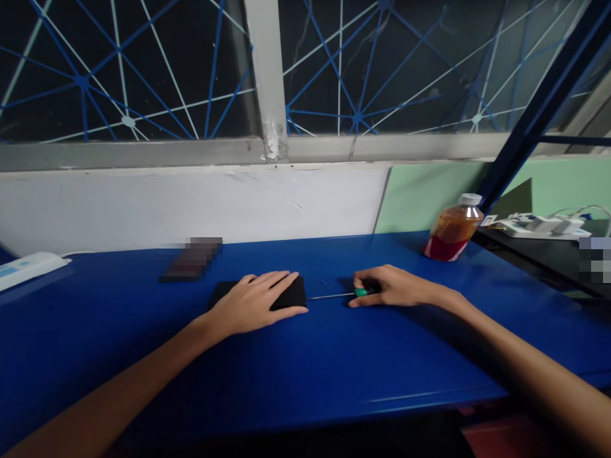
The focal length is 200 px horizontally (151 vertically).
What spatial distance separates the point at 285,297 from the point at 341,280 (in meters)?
0.122

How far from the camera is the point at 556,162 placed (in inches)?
21.19

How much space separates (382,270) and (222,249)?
15.32 inches

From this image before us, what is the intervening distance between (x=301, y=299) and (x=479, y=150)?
638mm

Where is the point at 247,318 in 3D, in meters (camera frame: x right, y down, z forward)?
(-0.079, 0.160, 0.279)

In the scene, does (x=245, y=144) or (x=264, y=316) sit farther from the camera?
(x=245, y=144)

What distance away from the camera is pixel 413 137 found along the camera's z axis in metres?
0.510

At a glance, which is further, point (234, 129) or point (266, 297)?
point (234, 129)

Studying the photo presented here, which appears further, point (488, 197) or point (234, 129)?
point (488, 197)

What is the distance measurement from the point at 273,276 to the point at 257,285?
4.1 cm

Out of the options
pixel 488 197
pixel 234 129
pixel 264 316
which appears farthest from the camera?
pixel 488 197

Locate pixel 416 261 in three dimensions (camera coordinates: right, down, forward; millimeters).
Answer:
(266, 104, 495)

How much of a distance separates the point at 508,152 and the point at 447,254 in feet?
0.974

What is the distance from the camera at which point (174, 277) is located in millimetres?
412

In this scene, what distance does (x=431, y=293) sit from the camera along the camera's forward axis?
10.54 inches

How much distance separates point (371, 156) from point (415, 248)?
320 mm

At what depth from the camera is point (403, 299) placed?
278 millimetres

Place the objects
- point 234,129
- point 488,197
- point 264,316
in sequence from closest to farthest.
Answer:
1. point 264,316
2. point 234,129
3. point 488,197

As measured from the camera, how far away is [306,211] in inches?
19.23

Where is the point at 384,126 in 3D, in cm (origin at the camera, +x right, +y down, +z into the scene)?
(19.1, -32.8, 49.0)

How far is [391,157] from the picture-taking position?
510mm

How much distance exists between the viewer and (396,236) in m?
0.548

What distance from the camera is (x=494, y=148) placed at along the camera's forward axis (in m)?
0.525
